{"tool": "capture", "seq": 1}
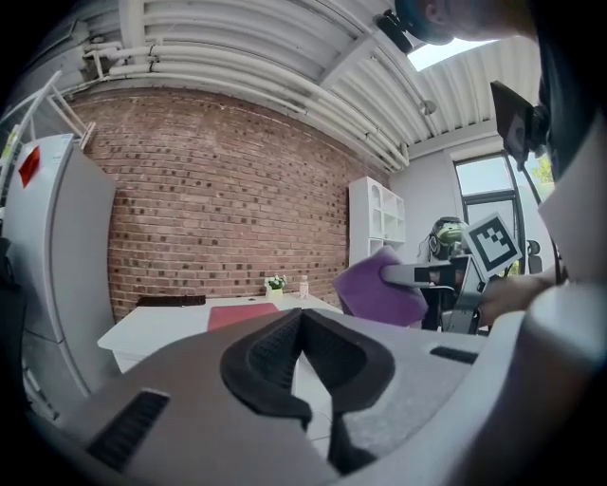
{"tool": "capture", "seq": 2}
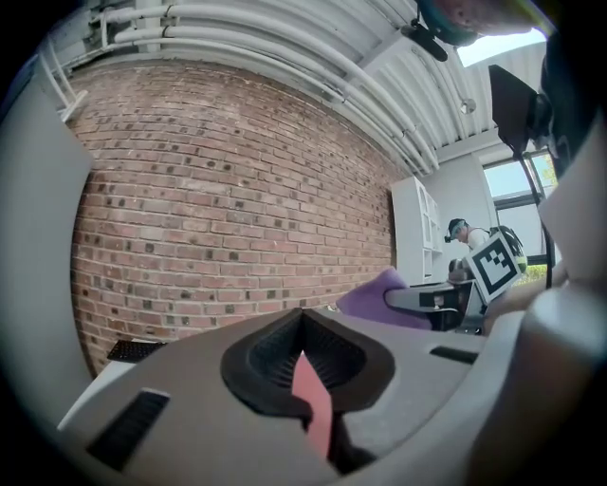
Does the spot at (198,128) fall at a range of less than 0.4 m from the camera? No
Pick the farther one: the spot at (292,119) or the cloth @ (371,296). The spot at (292,119)
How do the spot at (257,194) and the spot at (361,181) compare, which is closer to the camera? The spot at (257,194)
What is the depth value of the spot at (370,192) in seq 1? Approx. 1.394 m
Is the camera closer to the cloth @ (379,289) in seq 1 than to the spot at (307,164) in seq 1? Yes
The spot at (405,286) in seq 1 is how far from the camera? Approx. 0.182 m
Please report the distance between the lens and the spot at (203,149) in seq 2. Approx. 0.537 m
